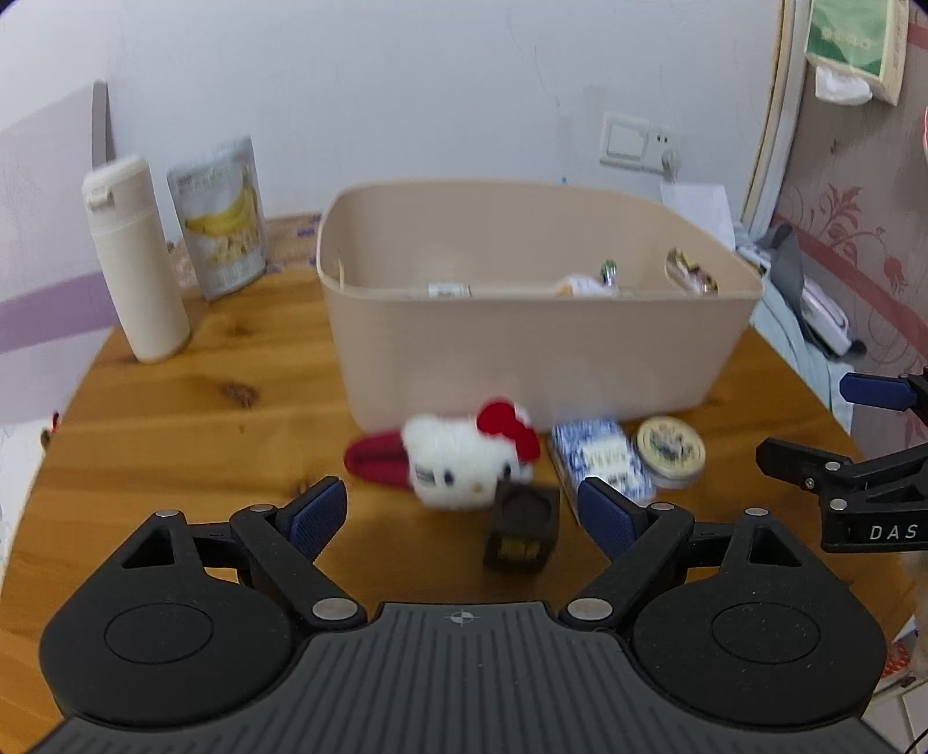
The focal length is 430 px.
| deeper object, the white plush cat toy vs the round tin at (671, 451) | the round tin |
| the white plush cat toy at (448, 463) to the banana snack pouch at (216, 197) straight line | 36 centimetres |
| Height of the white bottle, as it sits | 17 centimetres |
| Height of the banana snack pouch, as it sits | 14 centimetres |
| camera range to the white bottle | 25 centimetres |
